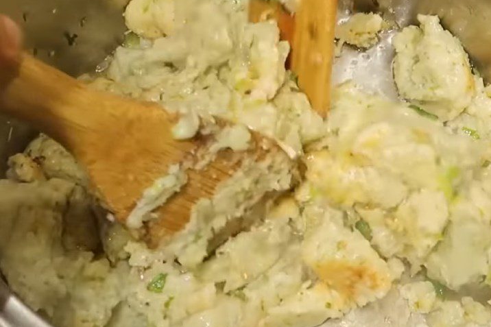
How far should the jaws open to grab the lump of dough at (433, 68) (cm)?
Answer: 3.4 centimetres
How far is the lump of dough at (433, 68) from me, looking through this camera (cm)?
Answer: 49.0 centimetres
